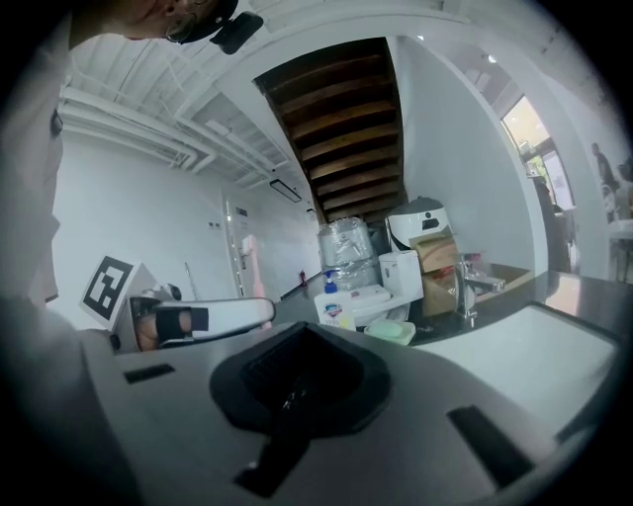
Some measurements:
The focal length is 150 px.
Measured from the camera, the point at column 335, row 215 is 236.3 centimeters away.
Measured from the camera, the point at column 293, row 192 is 294.6 centimeters away.
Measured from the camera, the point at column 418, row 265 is 86.5 centimeters away.
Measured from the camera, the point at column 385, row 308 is 88.1 centimeters away.
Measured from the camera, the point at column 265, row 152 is 205.2 centimeters away.
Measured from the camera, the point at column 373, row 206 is 219.5 centimeters away.
